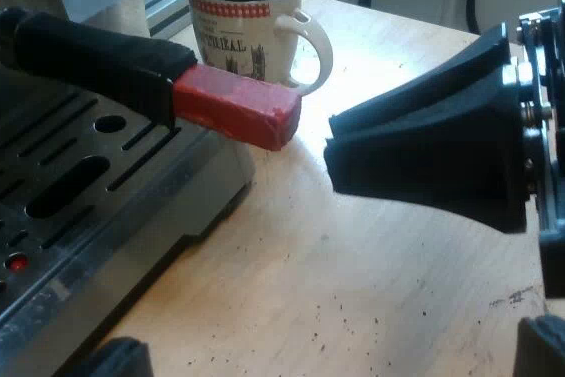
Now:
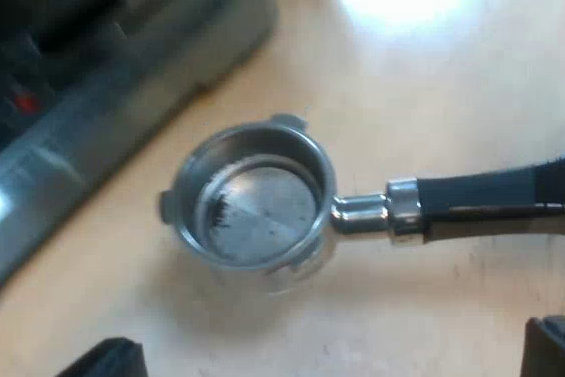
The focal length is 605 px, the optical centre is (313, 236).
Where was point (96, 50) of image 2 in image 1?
[82, 204]
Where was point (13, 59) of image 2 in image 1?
[2, 220]
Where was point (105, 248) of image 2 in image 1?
out of view
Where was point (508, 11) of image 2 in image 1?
hidden
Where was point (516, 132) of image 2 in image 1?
[491, 243]
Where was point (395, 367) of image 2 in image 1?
out of view
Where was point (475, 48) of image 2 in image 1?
hidden
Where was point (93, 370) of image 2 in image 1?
on the gripper
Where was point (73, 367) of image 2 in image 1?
on the gripper
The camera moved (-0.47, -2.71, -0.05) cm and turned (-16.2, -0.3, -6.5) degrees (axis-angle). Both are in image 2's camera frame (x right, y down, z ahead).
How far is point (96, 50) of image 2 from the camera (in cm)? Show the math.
Same point in image 1: (82, 204)
Lens distortion: small
Without the rotation = (82, 204) rotated by (16.2, 0.3, 6.5) degrees = (87, -3)
Parallax in y = -3 - 50 = -53 px
Pixels from centre = -3 - 236 = -239 px
Depth = (focal length * move down - pixels from centre * move ahead) / parallax = (605 * (-2.71) - (-239) * (-0.05)) / (-53) = (-1639.55 - 11.95) / (-53) = -1651.5 / (-53) = 31.2 cm
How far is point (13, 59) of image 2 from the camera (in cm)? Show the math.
Same point in image 1: (2, 220)
Lens distortion: small
Without the rotation = (2, 220) rotated by (16.2, 0.3, 6.5) degrees = (2, 5)
Parallax in y = 5 - 59 = -54 px
Pixels from centre = 5 - 236 = -231 px
Depth = (focal length * move down - pixels from centre * move ahead) / parallax = (605 * (-2.71) - (-231) * (-0.05)) / (-54) = (-1639.55 - 11.55) / (-54) = -1651.1 / (-54) = 30.6 cm
